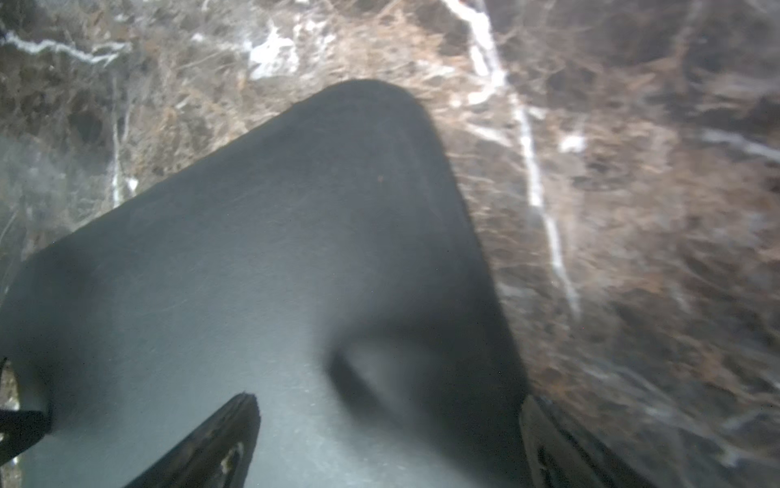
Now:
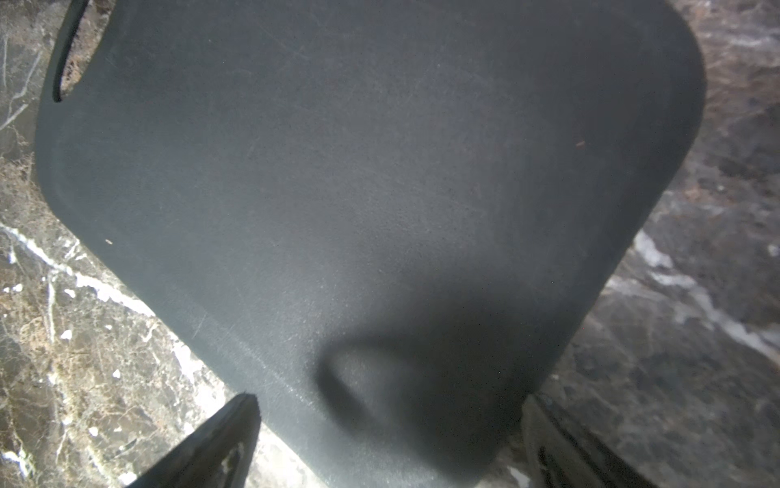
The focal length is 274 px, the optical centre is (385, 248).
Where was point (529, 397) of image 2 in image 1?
on the gripper
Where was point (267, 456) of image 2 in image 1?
out of view
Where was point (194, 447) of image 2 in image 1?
on the gripper
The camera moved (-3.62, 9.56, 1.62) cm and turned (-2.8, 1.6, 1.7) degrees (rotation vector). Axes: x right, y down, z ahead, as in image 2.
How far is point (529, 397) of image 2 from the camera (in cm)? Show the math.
Match in image 1: it moves with the camera, so can't triangulate
Estimated depth ≈ 9.2 cm
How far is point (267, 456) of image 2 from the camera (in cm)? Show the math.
Match in image 1: out of view, so can't triangulate
Estimated depth ≈ 11.9 cm
